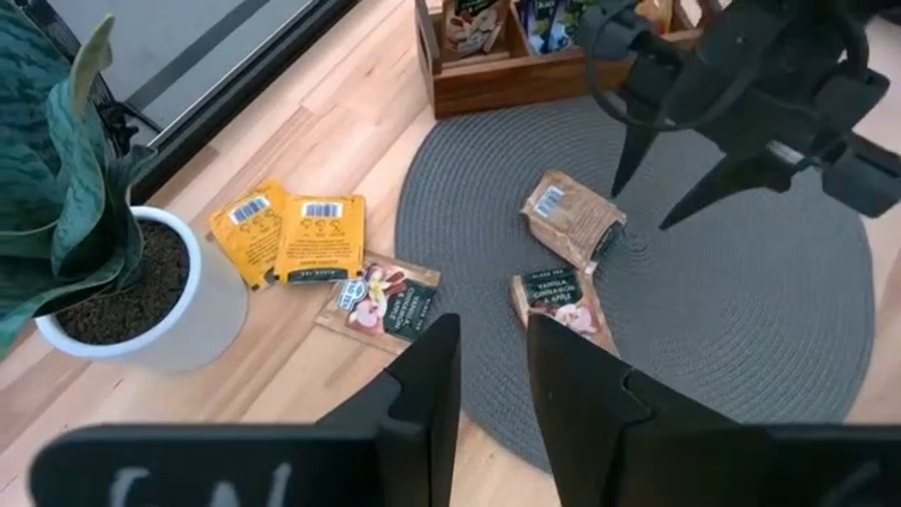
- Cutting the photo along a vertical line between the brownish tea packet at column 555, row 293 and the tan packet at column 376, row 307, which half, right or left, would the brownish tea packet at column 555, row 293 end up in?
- Right.
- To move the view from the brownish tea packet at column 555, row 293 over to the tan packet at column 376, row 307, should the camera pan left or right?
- Left.
